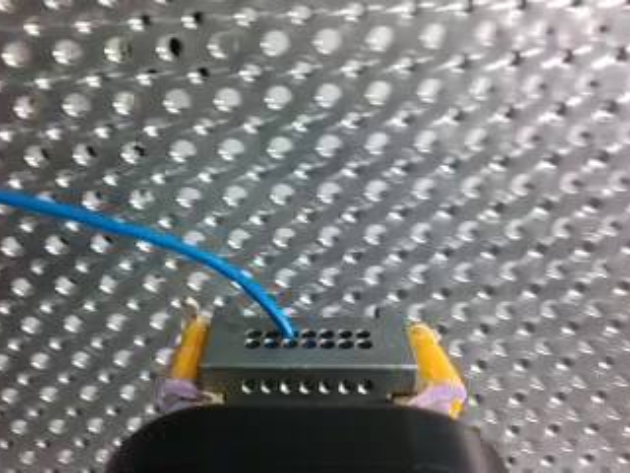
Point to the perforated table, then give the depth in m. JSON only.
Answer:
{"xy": [520, 148], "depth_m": 0.232}

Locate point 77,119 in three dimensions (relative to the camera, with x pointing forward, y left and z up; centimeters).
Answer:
(22.8, 9.1, 4.5)

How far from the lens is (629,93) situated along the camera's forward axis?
0.735 feet

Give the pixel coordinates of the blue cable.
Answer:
(109, 225)

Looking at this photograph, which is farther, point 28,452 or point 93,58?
point 28,452

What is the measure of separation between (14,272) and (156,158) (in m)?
0.083

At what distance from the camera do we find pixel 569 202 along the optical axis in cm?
24.1

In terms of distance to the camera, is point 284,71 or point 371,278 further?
point 371,278

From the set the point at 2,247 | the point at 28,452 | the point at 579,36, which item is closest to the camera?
the point at 579,36

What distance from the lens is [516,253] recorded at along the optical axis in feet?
0.835

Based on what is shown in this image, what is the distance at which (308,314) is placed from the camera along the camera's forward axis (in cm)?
26.7

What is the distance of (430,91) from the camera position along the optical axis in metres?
0.224

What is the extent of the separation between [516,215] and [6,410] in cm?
25.0

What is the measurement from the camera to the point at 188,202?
0.241m

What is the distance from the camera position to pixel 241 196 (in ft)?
0.789

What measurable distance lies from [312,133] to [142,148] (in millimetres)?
67

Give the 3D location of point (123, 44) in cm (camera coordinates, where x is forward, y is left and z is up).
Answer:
(21.8, 7.0, 7.0)

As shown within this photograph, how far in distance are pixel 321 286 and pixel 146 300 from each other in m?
0.078

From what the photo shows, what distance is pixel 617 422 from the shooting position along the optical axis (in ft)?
0.964

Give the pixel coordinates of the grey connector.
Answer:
(308, 353)
